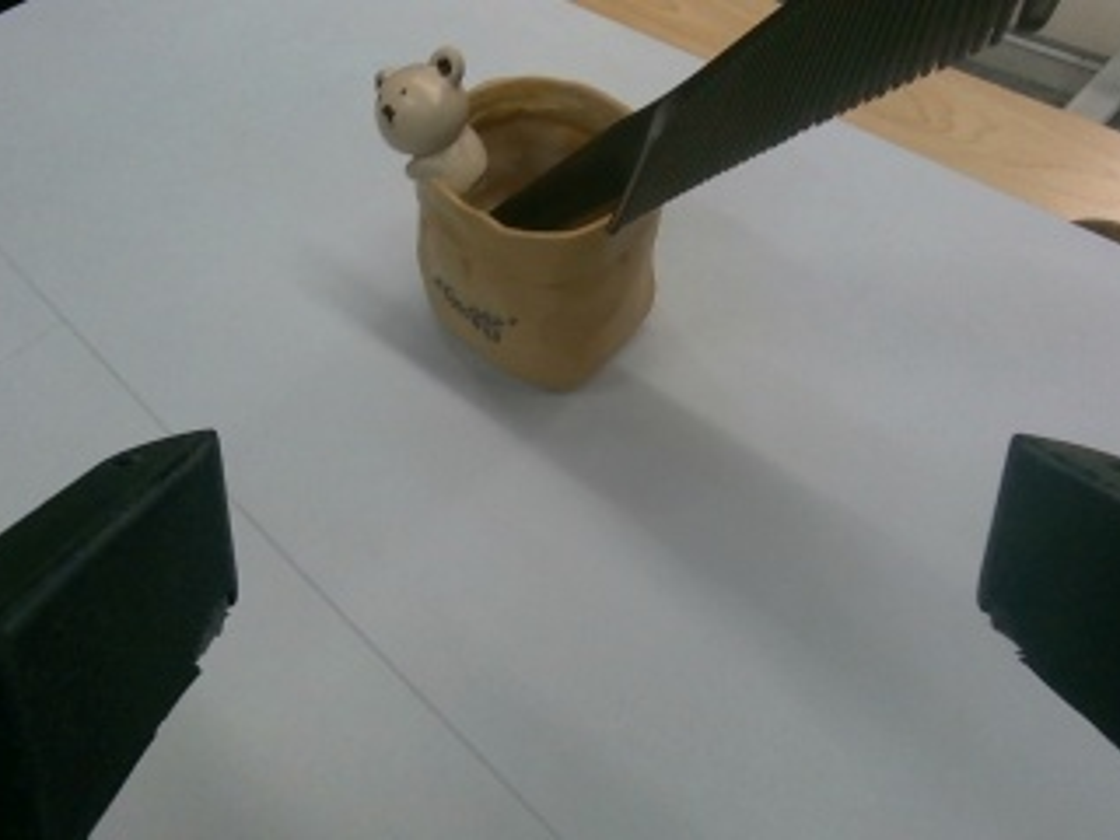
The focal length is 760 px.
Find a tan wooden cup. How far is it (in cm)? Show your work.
Position in the image: (544, 295)
Opposite edges: (422, 223), (652, 242)
Size in pixels = sqrt((652 - 422)^2 + (242 - 223)^2) = 231 px
Physical size: about 7.2 cm
Distance from the camera = focal length * physical size / size in pixels = 760 * 7.2 / 231 = 23.7 cm
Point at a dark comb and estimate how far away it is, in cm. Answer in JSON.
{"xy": [831, 50], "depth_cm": 13.7}
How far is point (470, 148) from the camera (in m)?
0.226
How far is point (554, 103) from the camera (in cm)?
25.1
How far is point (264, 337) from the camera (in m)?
0.297
